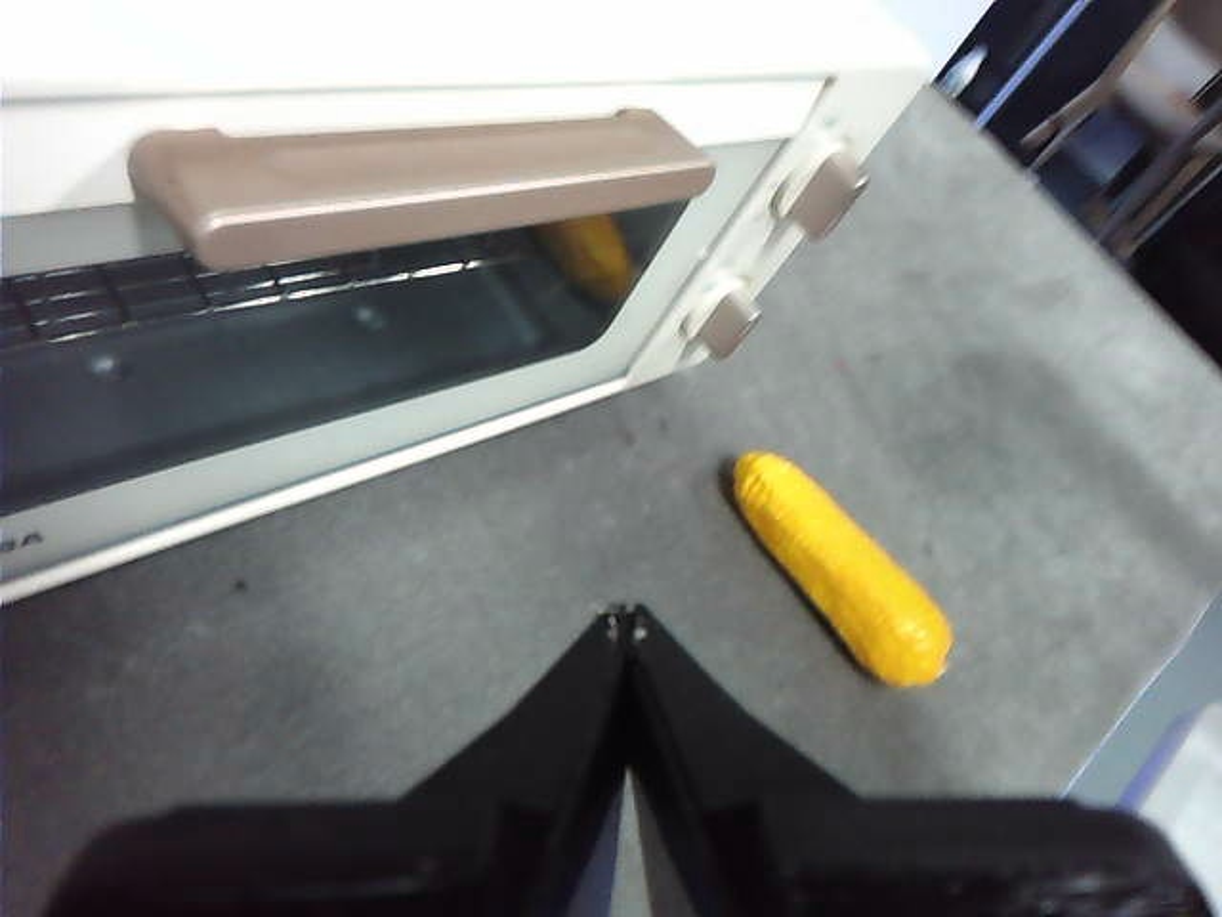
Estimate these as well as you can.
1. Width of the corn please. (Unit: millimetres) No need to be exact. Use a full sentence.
The width of the corn is 43 mm.
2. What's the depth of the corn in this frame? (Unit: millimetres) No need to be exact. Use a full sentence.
From where the picture was taken, the corn is about 401 mm away.
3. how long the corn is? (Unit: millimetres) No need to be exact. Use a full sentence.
The maximum extent of the corn is roughly 136 mm.
